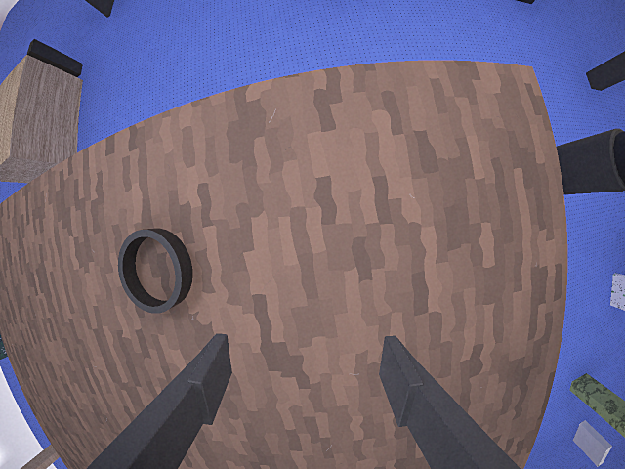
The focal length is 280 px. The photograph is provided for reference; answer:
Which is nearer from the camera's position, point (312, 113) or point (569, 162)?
point (312, 113)

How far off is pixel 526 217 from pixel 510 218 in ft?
0.081

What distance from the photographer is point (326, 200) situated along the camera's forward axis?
0.851 ft

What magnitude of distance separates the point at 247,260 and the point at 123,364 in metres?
0.259

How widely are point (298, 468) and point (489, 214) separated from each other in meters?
0.399

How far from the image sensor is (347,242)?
26.1cm

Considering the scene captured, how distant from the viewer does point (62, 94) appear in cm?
111.6

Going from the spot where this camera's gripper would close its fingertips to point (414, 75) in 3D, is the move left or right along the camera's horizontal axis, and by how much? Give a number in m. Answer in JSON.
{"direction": "right", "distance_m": 0.109}

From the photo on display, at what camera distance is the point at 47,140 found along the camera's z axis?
1.043 metres

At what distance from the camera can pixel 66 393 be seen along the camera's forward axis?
0.328m

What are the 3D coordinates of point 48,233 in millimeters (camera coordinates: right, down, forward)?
(-420, -2, 300)

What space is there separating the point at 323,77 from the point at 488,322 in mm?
314

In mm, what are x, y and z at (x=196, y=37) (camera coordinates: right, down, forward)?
(-649, -1104, 1192)

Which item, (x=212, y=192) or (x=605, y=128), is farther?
(x=605, y=128)

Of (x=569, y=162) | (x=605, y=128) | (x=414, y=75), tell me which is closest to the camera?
(x=414, y=75)

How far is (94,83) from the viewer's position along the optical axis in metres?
1.271

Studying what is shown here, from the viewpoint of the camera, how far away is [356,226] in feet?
0.848

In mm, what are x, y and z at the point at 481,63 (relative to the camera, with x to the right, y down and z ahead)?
(192, -193, 232)

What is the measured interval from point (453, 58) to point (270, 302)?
57.86 inches

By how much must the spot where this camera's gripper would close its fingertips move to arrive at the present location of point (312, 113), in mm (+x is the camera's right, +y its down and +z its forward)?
(3, -175, 135)

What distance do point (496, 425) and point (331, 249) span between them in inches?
13.47

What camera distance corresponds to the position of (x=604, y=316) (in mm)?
1073

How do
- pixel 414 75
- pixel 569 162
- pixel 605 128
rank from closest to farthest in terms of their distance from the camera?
pixel 414 75 → pixel 569 162 → pixel 605 128

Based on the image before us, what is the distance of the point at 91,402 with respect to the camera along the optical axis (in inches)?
12.55

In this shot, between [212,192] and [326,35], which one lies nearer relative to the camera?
[212,192]

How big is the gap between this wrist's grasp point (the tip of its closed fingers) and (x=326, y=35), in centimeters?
145.9
